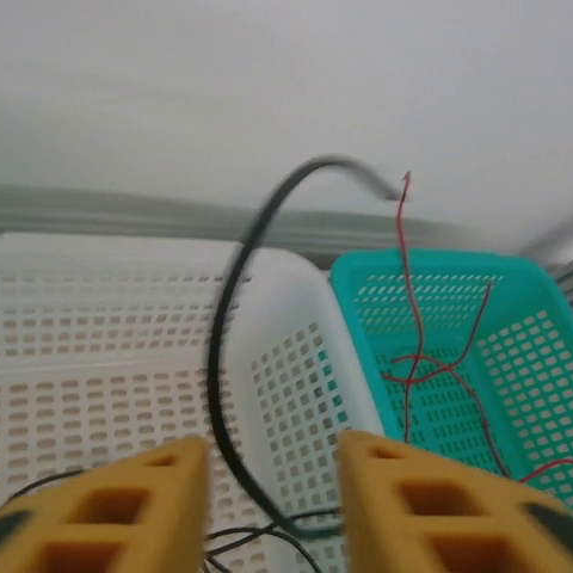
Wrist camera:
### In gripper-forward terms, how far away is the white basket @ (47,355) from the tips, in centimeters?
~18.9 cm

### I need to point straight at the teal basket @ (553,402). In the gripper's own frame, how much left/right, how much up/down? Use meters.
0.267 m right and 0.219 m down

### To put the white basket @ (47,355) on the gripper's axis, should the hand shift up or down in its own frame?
down

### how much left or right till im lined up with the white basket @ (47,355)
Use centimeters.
15.0 cm left

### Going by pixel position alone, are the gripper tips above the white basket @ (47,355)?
no

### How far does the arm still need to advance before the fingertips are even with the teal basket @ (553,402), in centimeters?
~27.3 cm

